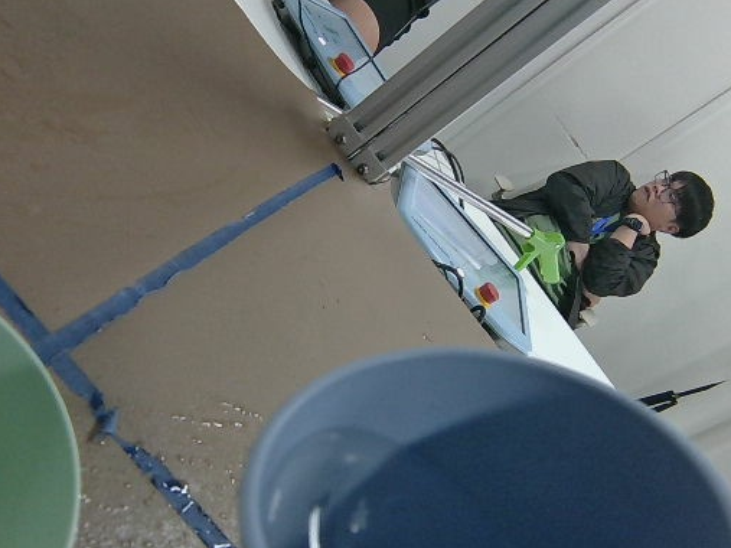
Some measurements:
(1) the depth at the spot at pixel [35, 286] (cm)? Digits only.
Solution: 27
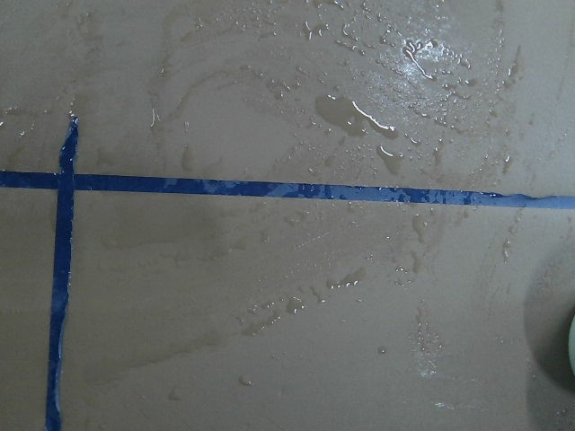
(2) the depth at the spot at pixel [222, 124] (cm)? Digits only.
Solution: 28
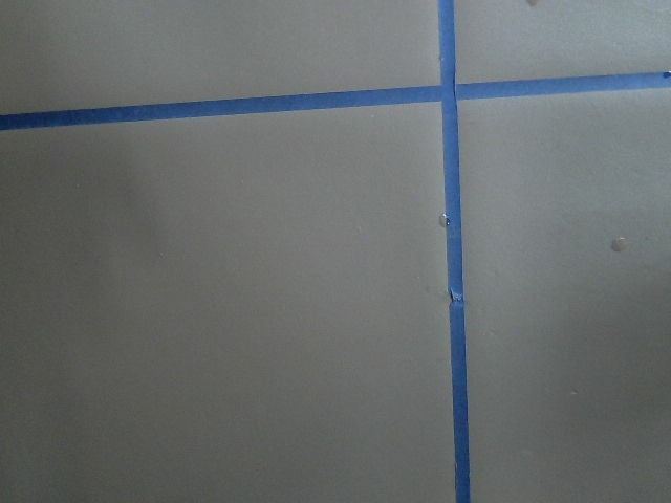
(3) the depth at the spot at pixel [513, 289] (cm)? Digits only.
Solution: 32
